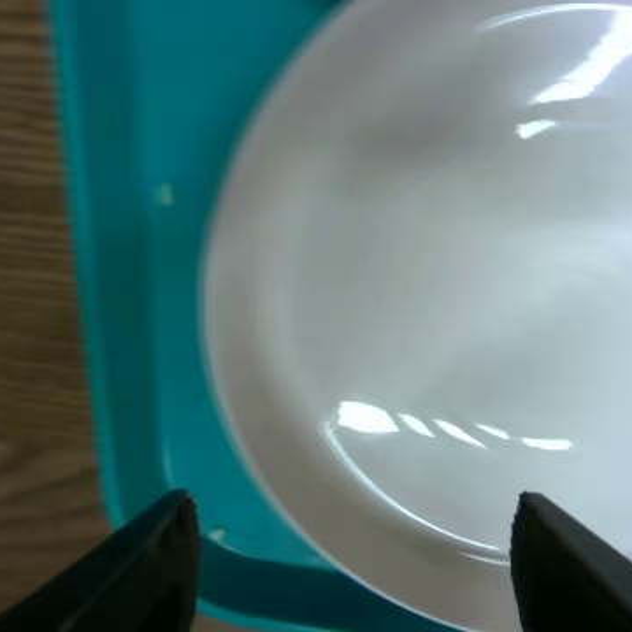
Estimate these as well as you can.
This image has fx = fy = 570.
TCP correction for the teal tray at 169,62: Left by 50 millimeters; up by 69 millimeters.
the teal tray depth estimate: 153 millimeters.
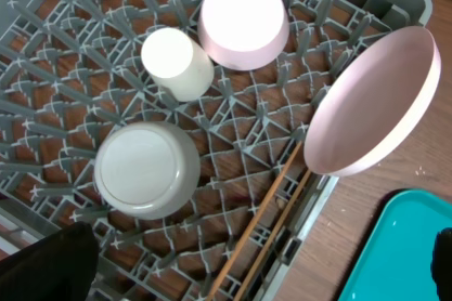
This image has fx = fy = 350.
the white cup at 146,160 depth estimate: 377 millimeters.
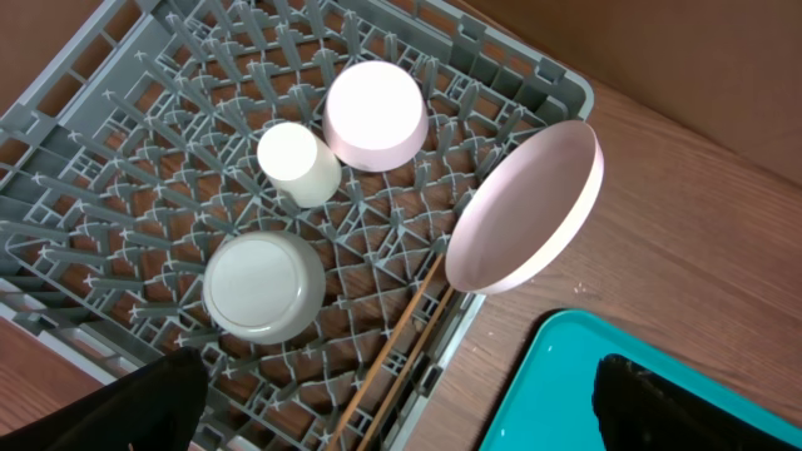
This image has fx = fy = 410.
the pale-pink dish at 528,211 depth estimate: 388 millimeters.
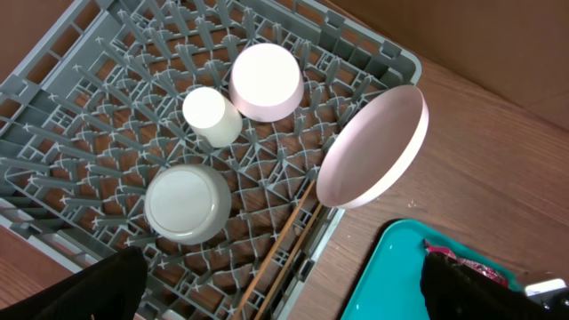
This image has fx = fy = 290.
the teal serving tray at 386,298 depth estimate: 452 millimeters.
